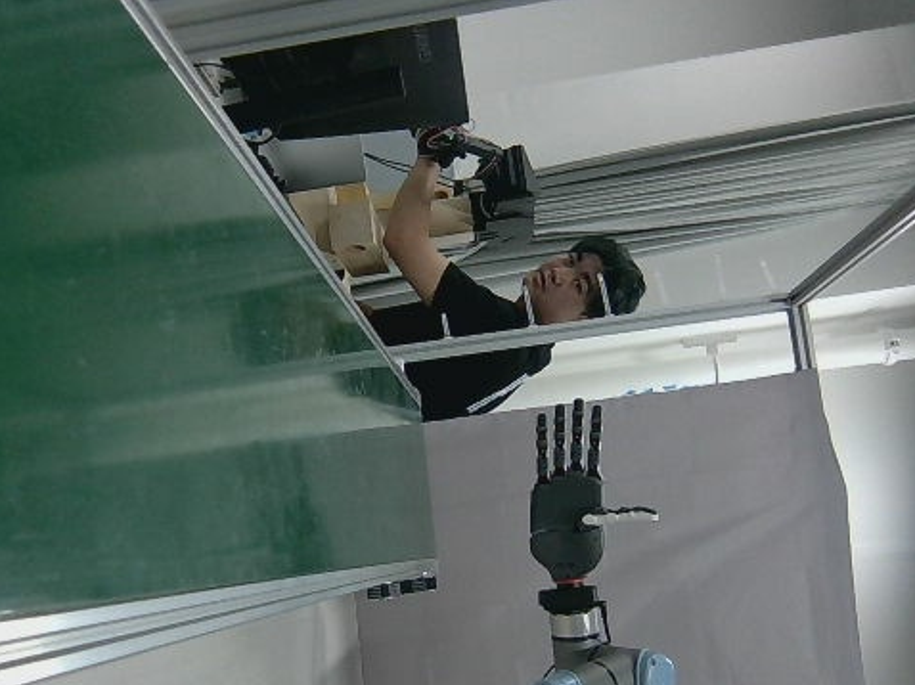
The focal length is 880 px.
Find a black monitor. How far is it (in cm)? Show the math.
Pixel: (383, 81)
Opposite edges: (246, 99), (462, 70)
Size in the image = √((462 − 246)² + (99 − 70)²) = 218 px
True size ≈ 31.1 cm
Depth = focal length × true size / size in the image = 880 × 31.1 / 218 = 125.5 cm
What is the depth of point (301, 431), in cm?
62.1
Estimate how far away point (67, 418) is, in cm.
28.1
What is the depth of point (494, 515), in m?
1.71
